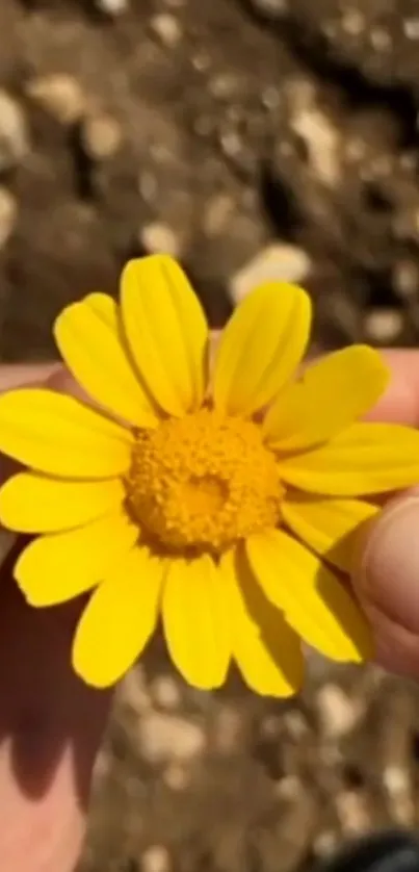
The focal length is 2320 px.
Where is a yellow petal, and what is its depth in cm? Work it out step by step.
Position in the image: (164, 332)
Edge pixels: (146, 257), (185, 411)
Size in pixels = sqrt((185 - 146)**2 + (411 - 257)**2) = 159 px
Actual size ~ 1.5 cm
Depth = focal length * actual size / size in pixels = 2320 * 1.5 / 159 = 21.9 cm
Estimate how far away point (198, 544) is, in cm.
22.3
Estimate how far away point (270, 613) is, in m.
0.22
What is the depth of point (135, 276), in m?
0.22
